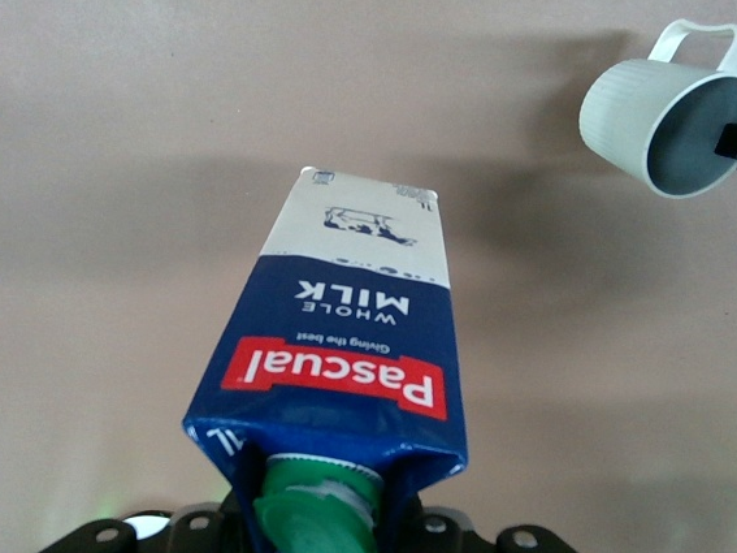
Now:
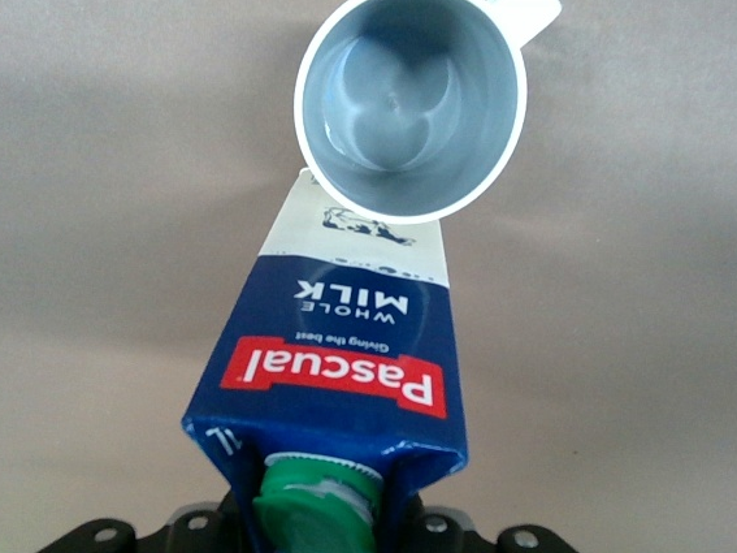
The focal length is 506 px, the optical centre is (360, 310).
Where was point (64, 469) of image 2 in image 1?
hidden
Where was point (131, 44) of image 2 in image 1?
[464, 74]
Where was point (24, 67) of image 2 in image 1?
[397, 95]
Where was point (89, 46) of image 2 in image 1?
[438, 78]
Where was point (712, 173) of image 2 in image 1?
out of view
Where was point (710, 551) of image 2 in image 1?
out of view
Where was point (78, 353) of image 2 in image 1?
hidden
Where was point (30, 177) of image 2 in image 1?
[389, 162]
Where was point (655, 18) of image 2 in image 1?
out of view
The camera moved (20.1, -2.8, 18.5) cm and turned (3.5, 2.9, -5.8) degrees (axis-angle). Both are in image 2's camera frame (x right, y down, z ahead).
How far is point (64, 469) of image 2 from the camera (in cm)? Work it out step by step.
Match in image 1: hidden, so can't triangulate
Depth by eye ~ 36.5 cm
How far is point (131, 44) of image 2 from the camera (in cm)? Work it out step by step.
Match in image 1: (464, 74)
Lens distortion: small
Without the rotation = (464, 74) rotated by (-3.5, -2.9, 5.8) degrees = (456, 123)
Shift in x = 456 - 131 = 325 px
Pixels from centre = 456 - 360 = 96 px
Depth = (focal length * move right - pixels from centre * move ahead) / shift = (506 * 20.1 - 96 * 18.5) / 325 = (10170.6 - 1776) / 325 = 8394.6 / 325 = 25.8 cm
